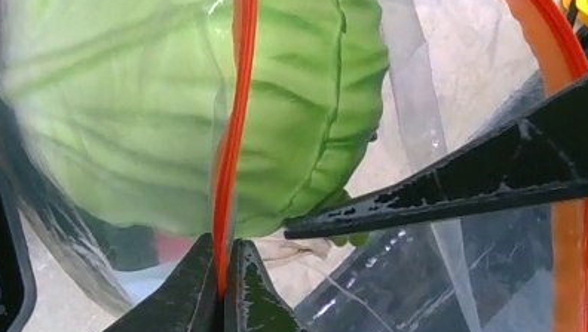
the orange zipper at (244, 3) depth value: 13 cm.
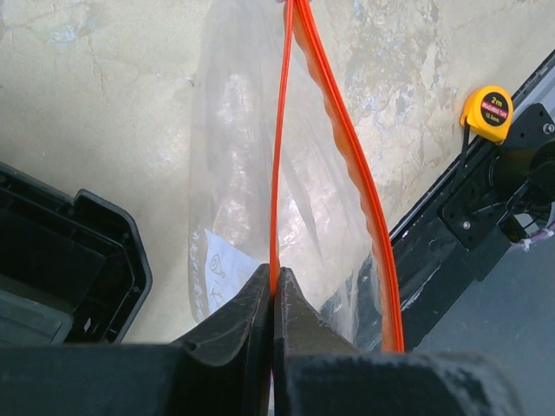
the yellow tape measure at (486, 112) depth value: 42 cm.
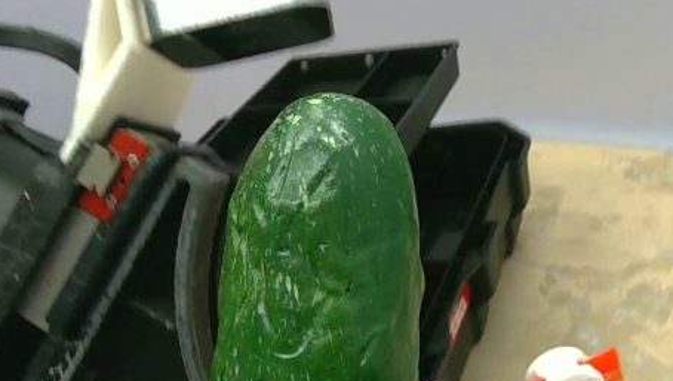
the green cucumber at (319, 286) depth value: 11 cm.
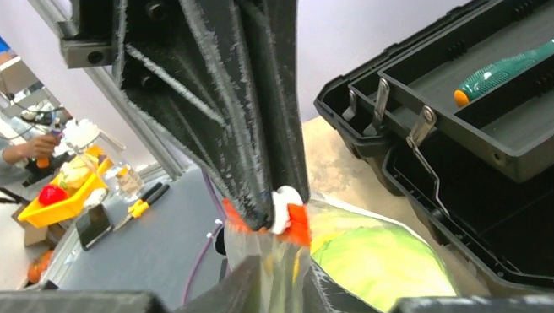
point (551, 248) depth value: 29 cm.
